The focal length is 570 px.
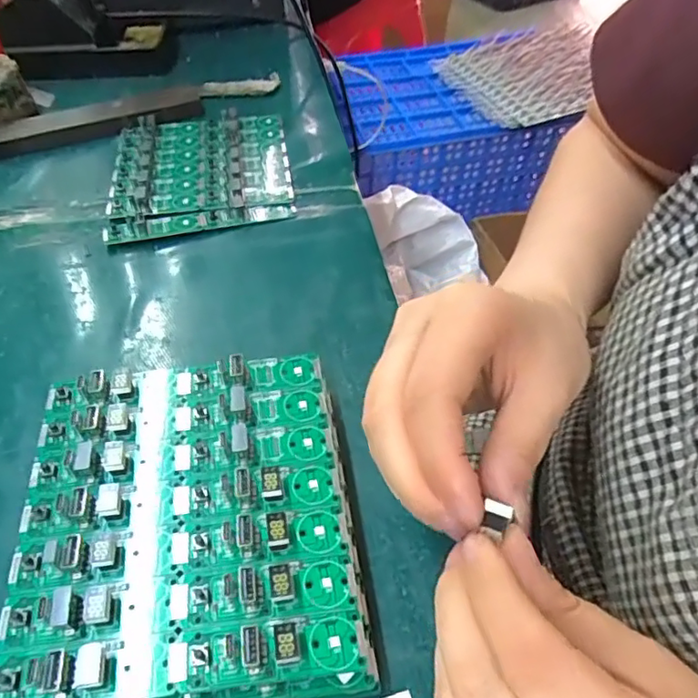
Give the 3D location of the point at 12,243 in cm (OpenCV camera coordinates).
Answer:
(-24.1, -7.5, 39.3)

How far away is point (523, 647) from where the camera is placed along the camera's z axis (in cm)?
13.7

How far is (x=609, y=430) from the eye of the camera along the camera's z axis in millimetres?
226

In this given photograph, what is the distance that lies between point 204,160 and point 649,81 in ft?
1.006

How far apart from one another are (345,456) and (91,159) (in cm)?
34.3

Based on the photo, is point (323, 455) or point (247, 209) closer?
point (323, 455)

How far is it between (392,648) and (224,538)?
8.3 centimetres

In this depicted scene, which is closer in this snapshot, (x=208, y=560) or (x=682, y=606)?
(x=682, y=606)

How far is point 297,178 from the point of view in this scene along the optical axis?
45.2 centimetres

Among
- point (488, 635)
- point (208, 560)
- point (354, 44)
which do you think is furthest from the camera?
point (354, 44)

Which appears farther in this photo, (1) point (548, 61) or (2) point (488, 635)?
(1) point (548, 61)

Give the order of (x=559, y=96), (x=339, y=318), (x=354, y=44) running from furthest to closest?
1. (x=354, y=44)
2. (x=559, y=96)
3. (x=339, y=318)

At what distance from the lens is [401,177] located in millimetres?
1167

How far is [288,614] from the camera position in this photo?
0.700 ft

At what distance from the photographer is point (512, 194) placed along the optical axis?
125.4cm

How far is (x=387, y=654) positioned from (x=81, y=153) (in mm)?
442

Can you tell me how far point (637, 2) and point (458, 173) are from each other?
92.1cm

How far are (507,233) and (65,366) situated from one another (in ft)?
3.333

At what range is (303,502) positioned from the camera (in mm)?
244

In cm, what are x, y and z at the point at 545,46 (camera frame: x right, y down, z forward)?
(41.2, -64.2, 129.2)

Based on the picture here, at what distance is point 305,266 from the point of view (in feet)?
1.270

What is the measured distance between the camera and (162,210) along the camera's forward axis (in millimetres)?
417

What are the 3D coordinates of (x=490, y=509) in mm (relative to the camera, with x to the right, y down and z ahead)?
(42, 49, 175)
